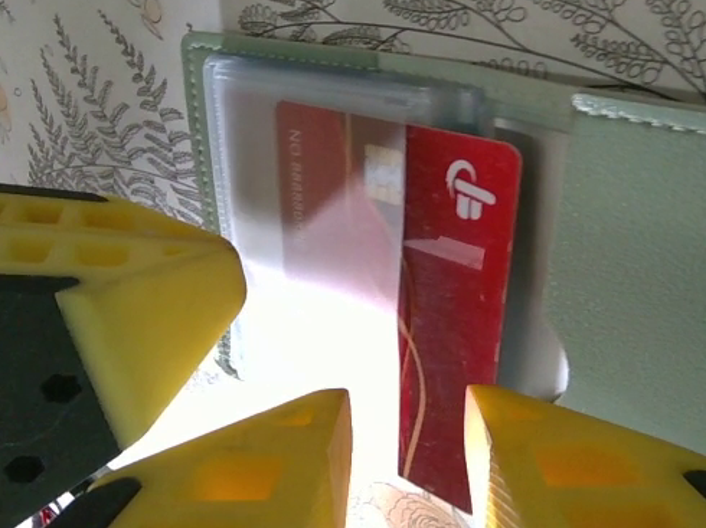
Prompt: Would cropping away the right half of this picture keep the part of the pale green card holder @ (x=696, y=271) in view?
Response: no

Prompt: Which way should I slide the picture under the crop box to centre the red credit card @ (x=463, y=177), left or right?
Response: left

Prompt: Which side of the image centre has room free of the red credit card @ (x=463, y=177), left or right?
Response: left

